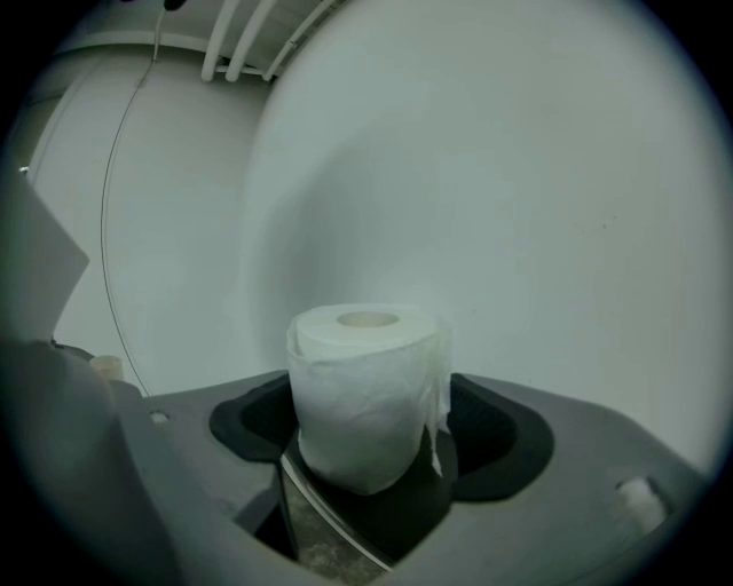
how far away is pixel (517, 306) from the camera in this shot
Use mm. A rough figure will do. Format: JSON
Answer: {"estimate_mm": 81}
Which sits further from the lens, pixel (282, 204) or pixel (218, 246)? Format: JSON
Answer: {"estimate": "pixel (218, 246)"}
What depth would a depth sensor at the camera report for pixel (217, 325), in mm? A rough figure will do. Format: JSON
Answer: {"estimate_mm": 739}
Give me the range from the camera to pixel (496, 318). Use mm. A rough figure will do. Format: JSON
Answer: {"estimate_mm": 89}
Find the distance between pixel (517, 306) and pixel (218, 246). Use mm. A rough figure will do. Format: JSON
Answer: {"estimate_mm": 1145}
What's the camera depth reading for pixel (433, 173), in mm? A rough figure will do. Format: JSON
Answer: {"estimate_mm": 110}
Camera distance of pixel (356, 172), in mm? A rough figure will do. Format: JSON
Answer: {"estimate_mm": 162}
